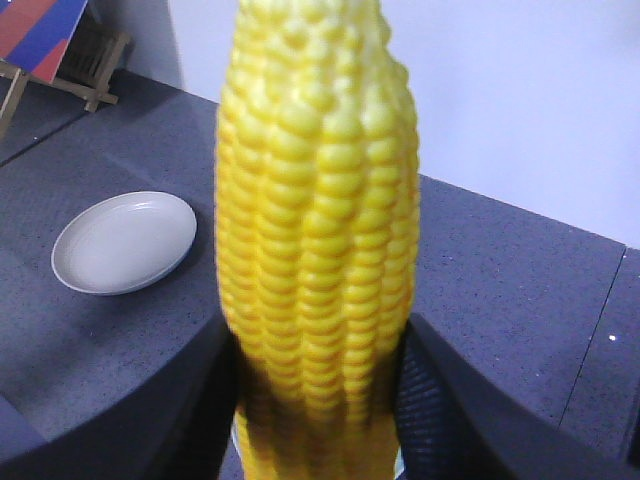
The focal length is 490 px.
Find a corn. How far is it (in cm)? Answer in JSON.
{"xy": [316, 167], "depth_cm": 7.7}
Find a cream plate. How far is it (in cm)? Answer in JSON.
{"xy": [127, 240], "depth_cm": 73.5}
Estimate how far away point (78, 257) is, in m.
0.713
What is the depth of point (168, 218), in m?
0.757
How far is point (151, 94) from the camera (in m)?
1.059
